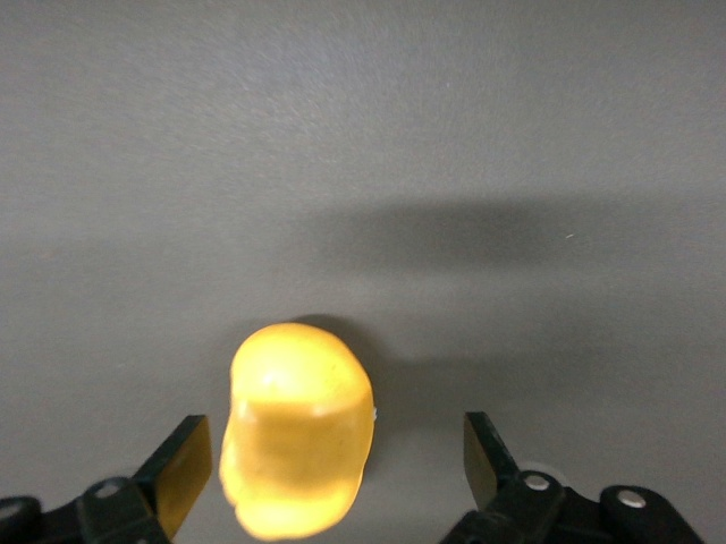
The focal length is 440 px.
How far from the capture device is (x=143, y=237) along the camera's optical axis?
0.662 feet

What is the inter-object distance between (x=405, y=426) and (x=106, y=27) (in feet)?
0.729

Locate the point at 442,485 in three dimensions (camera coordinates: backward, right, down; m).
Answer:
(-0.223, 0.039, 0.107)

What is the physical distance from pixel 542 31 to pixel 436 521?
235mm

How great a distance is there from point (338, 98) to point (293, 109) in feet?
0.065

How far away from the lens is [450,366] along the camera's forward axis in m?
0.209

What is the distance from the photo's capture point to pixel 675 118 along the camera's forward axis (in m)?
0.177

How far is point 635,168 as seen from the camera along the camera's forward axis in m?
0.183

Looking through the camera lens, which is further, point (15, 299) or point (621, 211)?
point (15, 299)

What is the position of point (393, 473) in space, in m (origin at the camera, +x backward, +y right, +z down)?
(-0.223, 0.014, 0.100)

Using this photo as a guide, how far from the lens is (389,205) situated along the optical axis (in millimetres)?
192

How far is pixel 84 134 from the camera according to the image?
19.2cm

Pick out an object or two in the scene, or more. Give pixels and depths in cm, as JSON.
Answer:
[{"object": "potato", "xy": [296, 431], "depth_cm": 17.2}]

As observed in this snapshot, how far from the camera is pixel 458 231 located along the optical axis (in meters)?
0.193

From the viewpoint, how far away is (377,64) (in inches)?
7.05

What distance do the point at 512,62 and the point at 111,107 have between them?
0.558ft

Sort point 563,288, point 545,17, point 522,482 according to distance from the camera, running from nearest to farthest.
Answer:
point 522,482 → point 545,17 → point 563,288

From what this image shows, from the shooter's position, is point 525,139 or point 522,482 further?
point 525,139
